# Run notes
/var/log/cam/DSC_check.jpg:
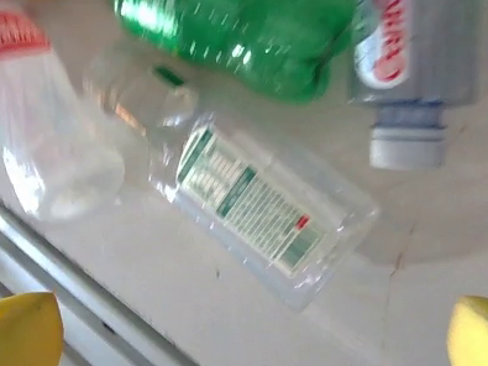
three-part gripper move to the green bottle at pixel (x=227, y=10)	left by 1.2 cm, up by 2.8 cm, forward by 15.3 cm
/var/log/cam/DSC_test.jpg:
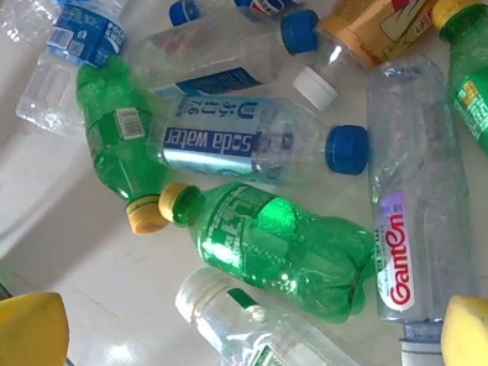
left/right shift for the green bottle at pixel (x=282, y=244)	right by 1.7 cm
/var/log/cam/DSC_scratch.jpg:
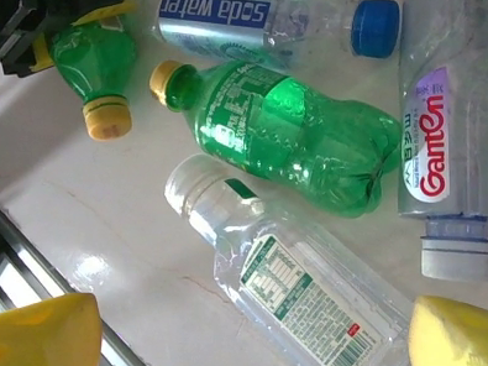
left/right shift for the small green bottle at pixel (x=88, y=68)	left by 11.3 cm
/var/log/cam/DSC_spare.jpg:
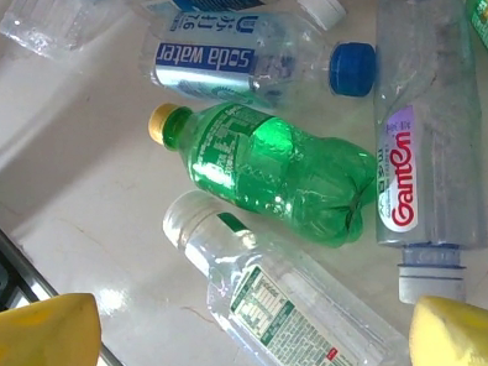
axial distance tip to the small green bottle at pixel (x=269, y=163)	17.4 cm
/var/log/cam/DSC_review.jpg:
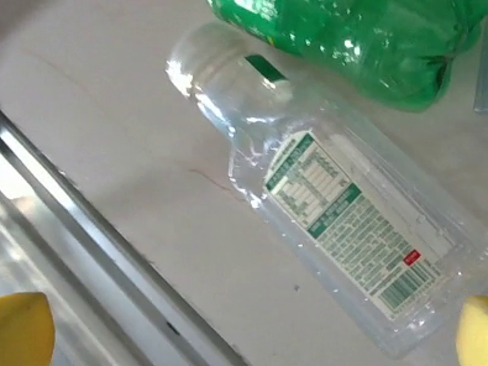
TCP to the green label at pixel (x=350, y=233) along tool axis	7.7 cm
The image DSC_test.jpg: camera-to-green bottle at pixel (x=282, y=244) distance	29.3 cm
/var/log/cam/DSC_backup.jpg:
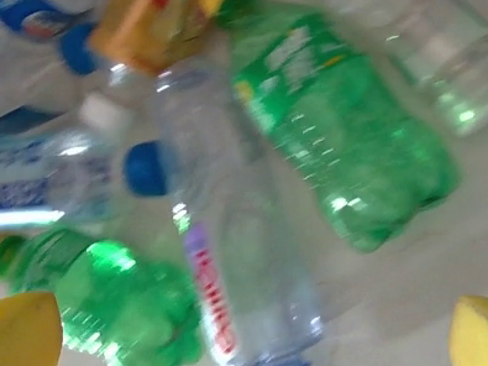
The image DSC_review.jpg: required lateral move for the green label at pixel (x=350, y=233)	right
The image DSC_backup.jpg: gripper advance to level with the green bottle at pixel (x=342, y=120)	12.1 cm
